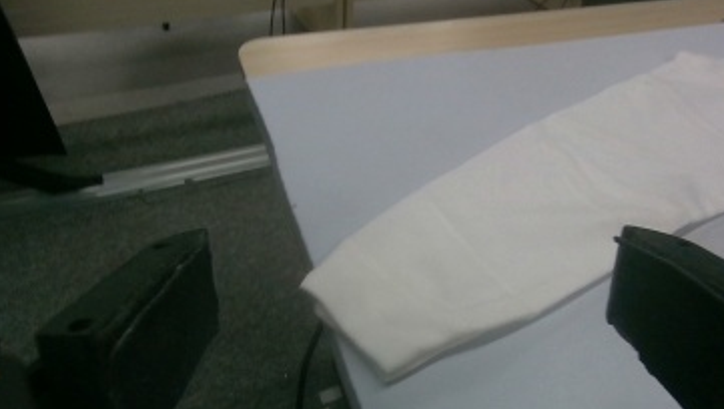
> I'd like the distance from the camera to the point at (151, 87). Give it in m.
1.441m
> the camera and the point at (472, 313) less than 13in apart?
Yes
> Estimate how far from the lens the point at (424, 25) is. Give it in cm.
43.3cm
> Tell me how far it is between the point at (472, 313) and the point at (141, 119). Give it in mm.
1379mm
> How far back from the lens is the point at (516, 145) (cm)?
27.3cm
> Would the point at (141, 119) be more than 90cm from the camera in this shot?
Yes
